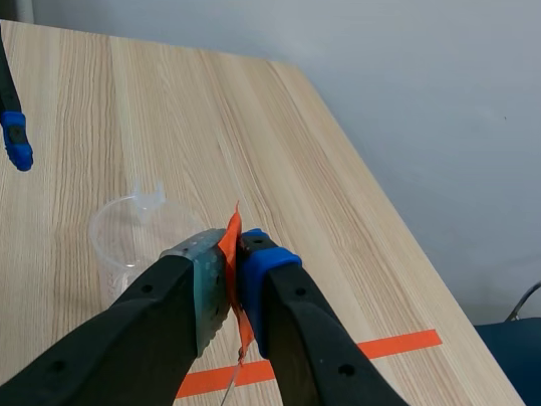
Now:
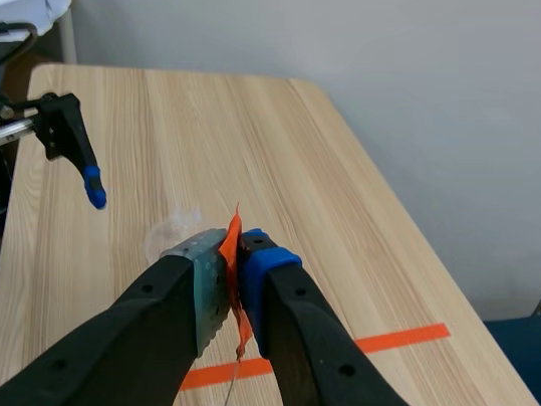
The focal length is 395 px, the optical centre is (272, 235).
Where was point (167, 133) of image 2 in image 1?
[130, 105]
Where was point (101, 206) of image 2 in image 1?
[25, 167]
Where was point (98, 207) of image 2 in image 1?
[21, 168]
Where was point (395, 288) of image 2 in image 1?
[383, 289]
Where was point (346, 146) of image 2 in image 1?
[330, 133]
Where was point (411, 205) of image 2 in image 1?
[390, 203]
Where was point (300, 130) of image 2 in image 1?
[281, 113]
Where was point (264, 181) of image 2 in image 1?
[240, 164]
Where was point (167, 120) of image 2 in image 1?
[131, 91]
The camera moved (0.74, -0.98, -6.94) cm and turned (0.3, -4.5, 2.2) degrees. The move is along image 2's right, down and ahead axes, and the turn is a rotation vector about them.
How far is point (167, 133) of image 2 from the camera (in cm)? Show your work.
In image 1: (130, 105)
Lens distortion: small
Corrected for the turn = (130, 105) rotated by (-0.3, 4.5, -2.2) degrees = (160, 115)
Disparity in y = 115 − 133 = -18 px
Pixels from centre = 115 − 235 = -120 px
Depth = (focal length × move down − pixels from centre × move ahead) / disparity = (395 × (-0.98) − (-120) × (-6.94)) / (-18) = (-387.1 − 832.8) / (-18) = -1219.9 / (-18) = 67.8 cm
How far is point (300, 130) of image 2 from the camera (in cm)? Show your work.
In image 1: (281, 113)
Lens distortion: small
Corrected for the turn = (281, 113) rotated by (-0.3, 4.5, -2.2) degrees = (307, 114)
Disparity in y = 114 − 130 = -16 px
Pixels from centre = 114 − 235 = -121 px
Depth = (focal length × move down − pixels from centre × move ahead) / disparity = (395 × (-0.98) − (-121) × (-6.94)) / (-16) = (-387.1 − 839.74) / (-16) = -1226.84 / (-16) = 76.7 cm
